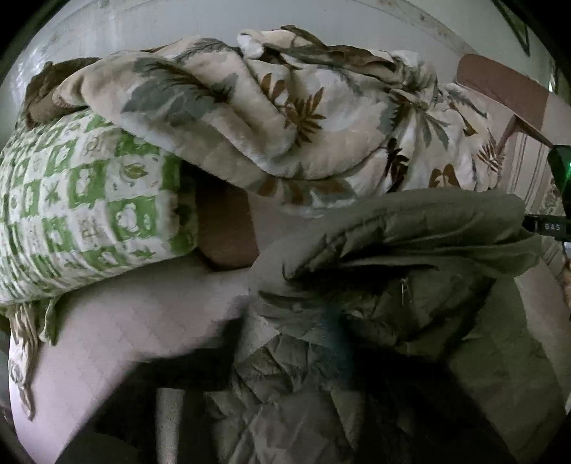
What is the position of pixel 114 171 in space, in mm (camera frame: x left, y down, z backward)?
(144, -62, -136)

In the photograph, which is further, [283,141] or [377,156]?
[377,156]

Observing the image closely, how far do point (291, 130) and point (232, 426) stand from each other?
298 mm

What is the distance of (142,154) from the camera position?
0.494 ft

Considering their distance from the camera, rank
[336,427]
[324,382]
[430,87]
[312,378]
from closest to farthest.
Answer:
[336,427], [324,382], [312,378], [430,87]

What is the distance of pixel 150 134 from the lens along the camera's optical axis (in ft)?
0.492

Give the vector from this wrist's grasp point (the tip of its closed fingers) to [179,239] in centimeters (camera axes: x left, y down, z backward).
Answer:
(9.5, -4.0, -5.2)

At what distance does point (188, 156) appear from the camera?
0.578 ft

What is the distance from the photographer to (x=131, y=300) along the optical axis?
9.74 inches

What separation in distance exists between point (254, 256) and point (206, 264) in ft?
0.254

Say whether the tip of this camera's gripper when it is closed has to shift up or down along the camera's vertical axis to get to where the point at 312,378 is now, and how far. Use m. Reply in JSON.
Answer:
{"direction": "down", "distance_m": 0.096}

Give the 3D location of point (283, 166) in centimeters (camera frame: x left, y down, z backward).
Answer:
(0.1, -8.6, -22.9)

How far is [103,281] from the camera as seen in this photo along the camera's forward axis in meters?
0.254

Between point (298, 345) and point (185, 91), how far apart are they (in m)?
0.276

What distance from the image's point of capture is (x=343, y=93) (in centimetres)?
27.5

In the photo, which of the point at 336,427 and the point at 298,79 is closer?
the point at 336,427

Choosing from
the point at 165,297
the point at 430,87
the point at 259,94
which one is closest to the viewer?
the point at 259,94

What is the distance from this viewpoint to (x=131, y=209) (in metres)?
0.146

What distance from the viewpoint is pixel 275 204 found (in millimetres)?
275

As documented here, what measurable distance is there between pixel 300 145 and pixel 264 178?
73 mm

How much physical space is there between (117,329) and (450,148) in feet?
2.195

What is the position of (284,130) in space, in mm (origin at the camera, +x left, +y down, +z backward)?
(0, -129, -222)

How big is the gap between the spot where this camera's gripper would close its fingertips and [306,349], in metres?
0.111

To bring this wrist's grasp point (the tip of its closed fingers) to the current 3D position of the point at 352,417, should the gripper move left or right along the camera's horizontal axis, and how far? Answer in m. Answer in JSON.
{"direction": "right", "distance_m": 0.056}

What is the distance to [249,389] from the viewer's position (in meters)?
0.180

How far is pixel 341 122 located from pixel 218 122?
0.188 m

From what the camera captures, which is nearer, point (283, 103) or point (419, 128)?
point (283, 103)
